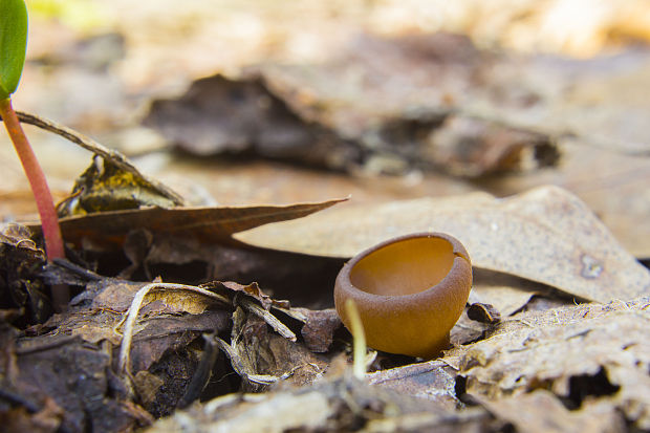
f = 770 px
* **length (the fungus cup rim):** 0.7 in.
